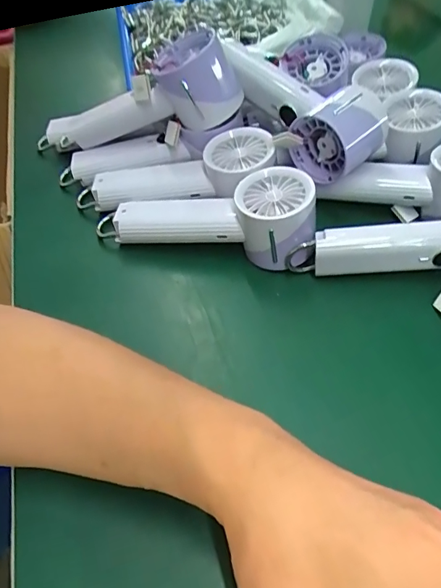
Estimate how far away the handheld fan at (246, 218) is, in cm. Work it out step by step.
Opposite edges: (113, 214), (315, 223)
True size ~ 17.6 cm
Size in the image = sqrt((315 - 113)**2 + (223 - 214)**2) = 202 px
Focal length ~ 440 px
Depth = focal length * true size / size in the image = 440 * 17.6 / 202 = 38.3 cm
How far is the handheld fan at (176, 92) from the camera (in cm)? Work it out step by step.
Opposite edges: (37, 149), (216, 34)
True size ~ 20.7 cm
Size in the image = sqrt((216 - 37)**2 + (149 - 34)**2) = 213 px
Depth = focal length * true size / size in the image = 440 * 20.7 / 213 = 42.8 cm
